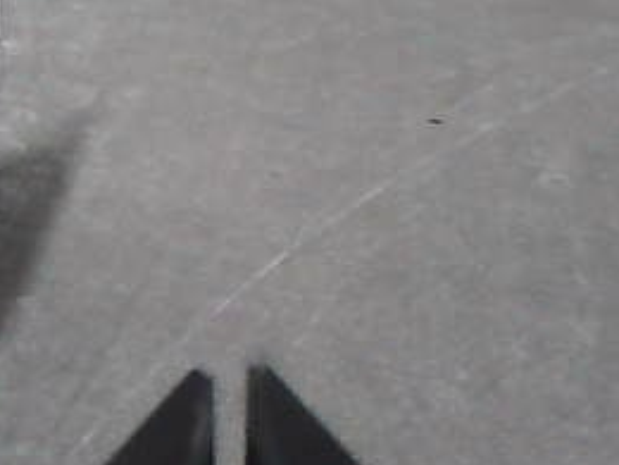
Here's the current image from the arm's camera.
Query: Along the viewing direction, how far away is the point at (584,79) (m)? Leave out the unit.
Result: 0.527
Query: What's the length of the vector from the point at (217,137) to the point at (279,346) (m)? Leave out the unit.
Result: 0.123
Query: Depth estimate for the point at (217,137), please. Measure in m. Leave out the unit.
Result: 0.425
Query: What's the depth to the point at (279,346) (m)? Leave out the unit.
Result: 0.329
Query: In three-dimensional space, how far apart are the point at (584,79) and the point at (417,25) (m)? Leave out the unit.
Result: 0.086
Query: More than 0.8 m between the camera and the point at (1,151)? (yes/no)
Result: No.
Query: Which object has the greater depth, the point at (148,132) or the point at (417,25)?
Result: point at (417,25)
